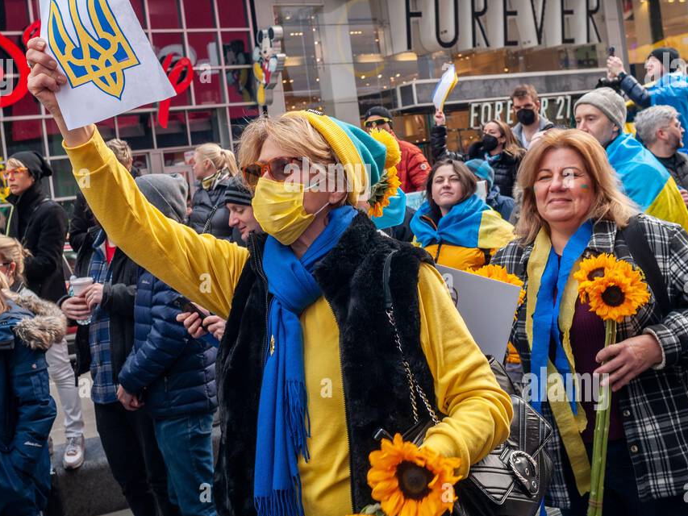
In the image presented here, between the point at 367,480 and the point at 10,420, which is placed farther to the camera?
the point at 10,420

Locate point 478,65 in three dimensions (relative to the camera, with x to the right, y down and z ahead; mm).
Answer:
(3305, -4724, 21604)

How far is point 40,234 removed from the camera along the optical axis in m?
6.97

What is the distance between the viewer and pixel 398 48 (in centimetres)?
2004

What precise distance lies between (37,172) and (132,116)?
1028 cm

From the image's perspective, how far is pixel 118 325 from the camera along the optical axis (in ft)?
15.3

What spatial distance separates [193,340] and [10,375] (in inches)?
34.2

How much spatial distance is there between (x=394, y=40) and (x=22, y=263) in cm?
1573

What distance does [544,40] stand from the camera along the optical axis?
72.7 ft

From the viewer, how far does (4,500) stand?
13.3 ft

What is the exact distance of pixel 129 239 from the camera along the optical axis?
251cm

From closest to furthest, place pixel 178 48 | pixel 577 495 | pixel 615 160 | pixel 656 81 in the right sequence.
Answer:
pixel 577 495 < pixel 615 160 < pixel 656 81 < pixel 178 48

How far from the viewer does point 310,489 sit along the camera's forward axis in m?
2.36

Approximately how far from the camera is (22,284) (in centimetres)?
585

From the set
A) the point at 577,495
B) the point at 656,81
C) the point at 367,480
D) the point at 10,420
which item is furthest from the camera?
the point at 656,81

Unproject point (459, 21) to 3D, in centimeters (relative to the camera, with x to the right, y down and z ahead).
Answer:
(272, -558, 2068)

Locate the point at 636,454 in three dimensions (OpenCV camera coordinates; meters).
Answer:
(1.00, 0.67, 3.08)

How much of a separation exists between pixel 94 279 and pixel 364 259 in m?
2.79

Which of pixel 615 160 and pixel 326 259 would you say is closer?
pixel 326 259

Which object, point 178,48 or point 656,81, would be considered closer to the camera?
point 656,81

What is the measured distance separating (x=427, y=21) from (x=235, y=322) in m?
18.6

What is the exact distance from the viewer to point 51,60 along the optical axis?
2.46 meters

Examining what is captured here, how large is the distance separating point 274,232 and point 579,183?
140cm
